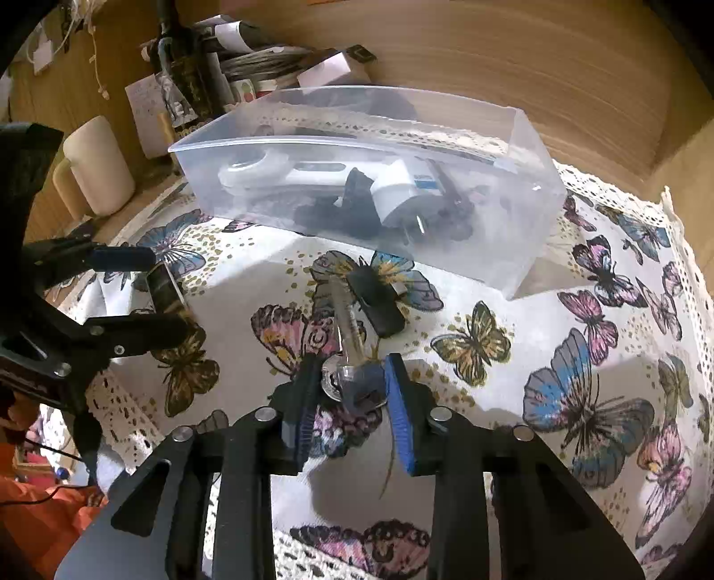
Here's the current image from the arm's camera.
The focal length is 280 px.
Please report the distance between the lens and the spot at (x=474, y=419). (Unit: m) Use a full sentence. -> The spot at (x=474, y=419) lies at roughly 0.104 meters from the camera.
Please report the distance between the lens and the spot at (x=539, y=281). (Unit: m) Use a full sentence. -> The spot at (x=539, y=281) lies at roughly 0.147 meters from the camera.
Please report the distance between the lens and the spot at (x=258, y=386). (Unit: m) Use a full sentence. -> The spot at (x=258, y=386) lies at roughly 0.122 meters from the camera.
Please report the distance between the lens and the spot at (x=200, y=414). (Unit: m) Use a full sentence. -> The spot at (x=200, y=414) lies at roughly 0.112 meters from the camera.
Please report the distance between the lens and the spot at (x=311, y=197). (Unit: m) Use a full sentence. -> The spot at (x=311, y=197) lies at roughly 0.154 meters from the camera.
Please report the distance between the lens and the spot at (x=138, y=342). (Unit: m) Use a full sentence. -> The spot at (x=138, y=342) lies at roughly 0.094 meters from the camera.
